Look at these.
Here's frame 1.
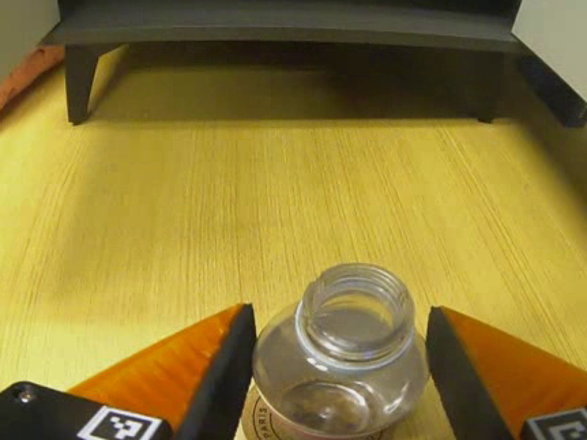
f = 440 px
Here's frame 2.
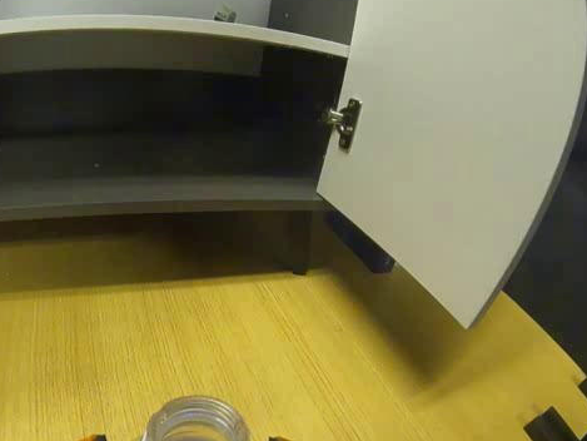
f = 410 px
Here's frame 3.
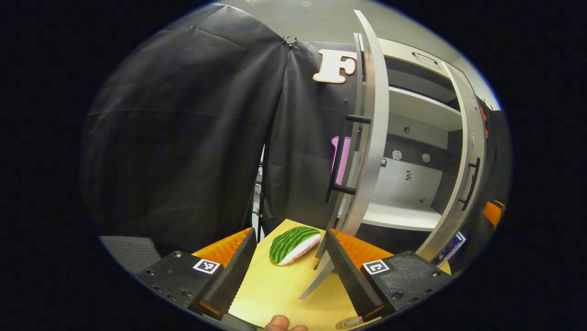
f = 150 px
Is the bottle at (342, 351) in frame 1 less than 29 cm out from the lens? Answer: Yes
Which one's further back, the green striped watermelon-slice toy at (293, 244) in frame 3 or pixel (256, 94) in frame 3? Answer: Pixel (256, 94) in frame 3
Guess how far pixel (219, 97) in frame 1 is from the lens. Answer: 42.7 cm
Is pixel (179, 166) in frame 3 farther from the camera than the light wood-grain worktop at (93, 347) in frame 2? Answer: Yes
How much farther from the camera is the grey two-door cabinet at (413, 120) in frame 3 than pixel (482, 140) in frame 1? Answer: 6.6 cm
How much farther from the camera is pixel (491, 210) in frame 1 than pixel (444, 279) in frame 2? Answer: 5.9 cm
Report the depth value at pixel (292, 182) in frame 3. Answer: 81.5 cm
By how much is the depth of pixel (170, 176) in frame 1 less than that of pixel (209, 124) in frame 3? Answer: 7.2 cm
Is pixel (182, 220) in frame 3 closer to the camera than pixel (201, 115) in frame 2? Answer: Yes
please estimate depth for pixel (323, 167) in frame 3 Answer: 74.4 cm
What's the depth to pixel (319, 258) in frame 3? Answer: 48.6 cm
